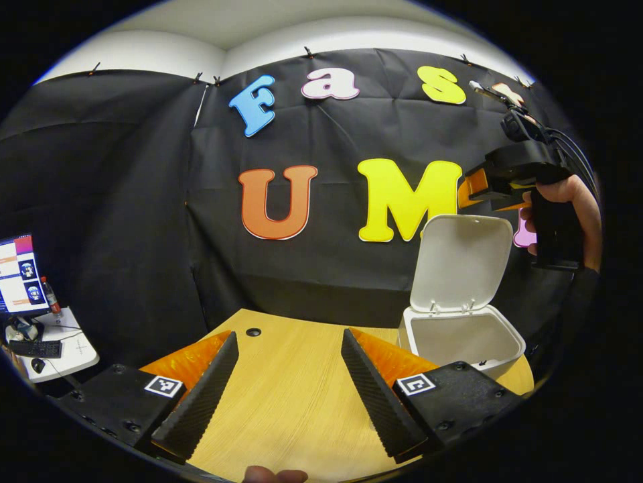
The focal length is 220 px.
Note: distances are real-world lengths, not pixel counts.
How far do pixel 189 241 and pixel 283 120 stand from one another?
65.2 centimetres

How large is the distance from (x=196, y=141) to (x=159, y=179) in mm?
241

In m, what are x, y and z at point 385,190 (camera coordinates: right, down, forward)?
(0.205, -0.183, 0.641)

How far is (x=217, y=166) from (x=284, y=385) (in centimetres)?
84.2

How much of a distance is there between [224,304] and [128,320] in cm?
42.5

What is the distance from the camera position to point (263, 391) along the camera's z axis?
0.353 m

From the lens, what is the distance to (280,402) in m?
0.325

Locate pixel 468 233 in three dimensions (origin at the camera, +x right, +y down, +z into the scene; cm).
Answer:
(23.8, -1.7, 28.6)

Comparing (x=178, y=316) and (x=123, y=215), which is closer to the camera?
(x=123, y=215)

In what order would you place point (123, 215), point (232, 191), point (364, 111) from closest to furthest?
point (123, 215) → point (364, 111) → point (232, 191)

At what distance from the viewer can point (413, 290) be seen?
0.334 metres

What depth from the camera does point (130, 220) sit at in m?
0.500

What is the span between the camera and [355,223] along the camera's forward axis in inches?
26.57

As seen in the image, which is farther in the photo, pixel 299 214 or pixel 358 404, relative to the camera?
pixel 299 214

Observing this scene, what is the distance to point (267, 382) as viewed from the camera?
0.384 metres

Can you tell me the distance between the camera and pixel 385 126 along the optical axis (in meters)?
0.605

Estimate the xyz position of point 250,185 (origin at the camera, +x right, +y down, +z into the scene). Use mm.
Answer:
(-252, -234, 725)

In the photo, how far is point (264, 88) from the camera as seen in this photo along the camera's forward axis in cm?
64.6

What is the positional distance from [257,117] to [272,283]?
73.3 cm

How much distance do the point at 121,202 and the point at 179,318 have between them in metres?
0.571

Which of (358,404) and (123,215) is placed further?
(123,215)

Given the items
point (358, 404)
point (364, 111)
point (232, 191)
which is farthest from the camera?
point (232, 191)

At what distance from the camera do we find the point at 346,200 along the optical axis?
0.673m
